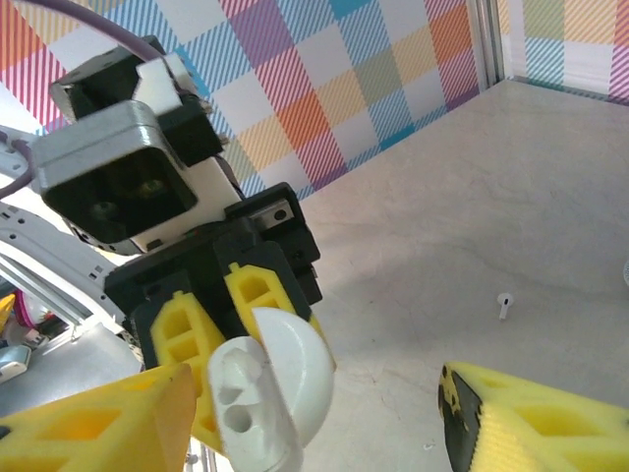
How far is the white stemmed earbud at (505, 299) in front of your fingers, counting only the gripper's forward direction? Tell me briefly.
The white stemmed earbud at (505, 299): 291 mm.

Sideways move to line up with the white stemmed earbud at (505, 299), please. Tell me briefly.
From here, 218 mm right.

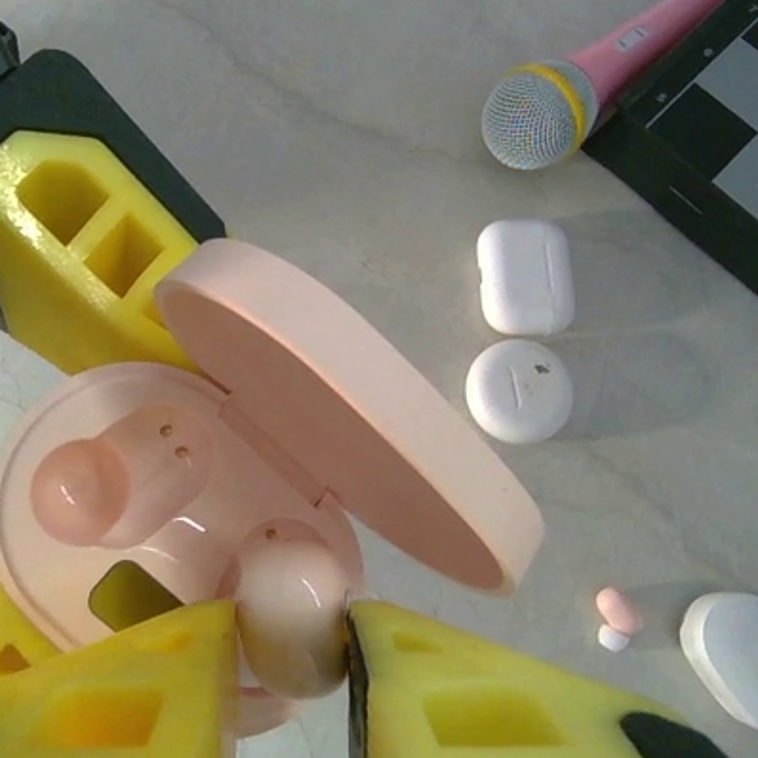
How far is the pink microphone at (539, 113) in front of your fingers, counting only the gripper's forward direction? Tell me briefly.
The pink microphone at (539, 113): 309 mm.

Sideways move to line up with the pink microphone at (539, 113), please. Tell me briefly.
From here, 124 mm right.

